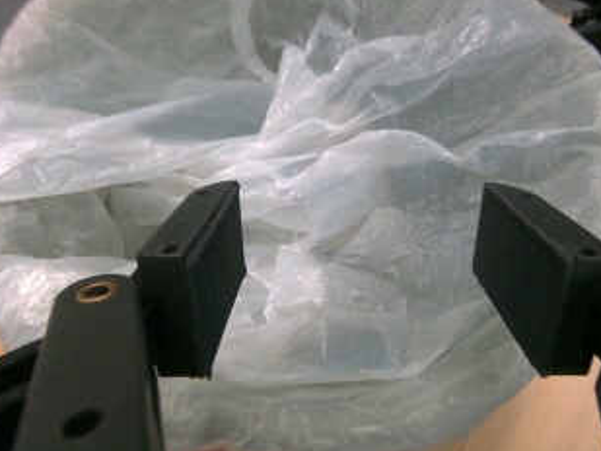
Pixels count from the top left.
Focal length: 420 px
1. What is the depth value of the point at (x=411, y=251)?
14.3cm
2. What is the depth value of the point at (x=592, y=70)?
14.4cm
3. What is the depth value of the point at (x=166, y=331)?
8.0cm
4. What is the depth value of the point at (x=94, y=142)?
14.6cm
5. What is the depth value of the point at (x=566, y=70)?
14.7cm
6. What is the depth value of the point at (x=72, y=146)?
14.2cm
